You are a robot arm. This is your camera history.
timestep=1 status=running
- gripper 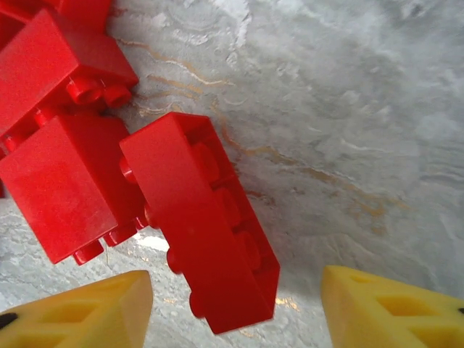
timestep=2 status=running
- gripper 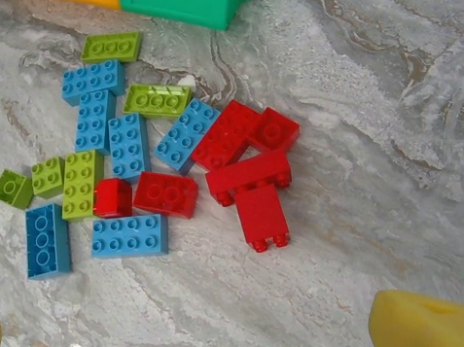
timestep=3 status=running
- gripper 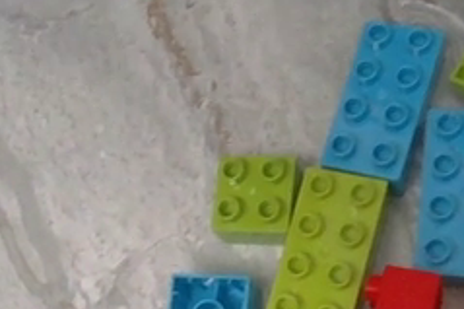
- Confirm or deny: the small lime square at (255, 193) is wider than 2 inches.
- no
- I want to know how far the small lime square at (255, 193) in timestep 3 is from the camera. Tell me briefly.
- Looks like 11.8 inches.
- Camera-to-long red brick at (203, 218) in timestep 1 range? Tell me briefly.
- Depth: 3.1 inches.
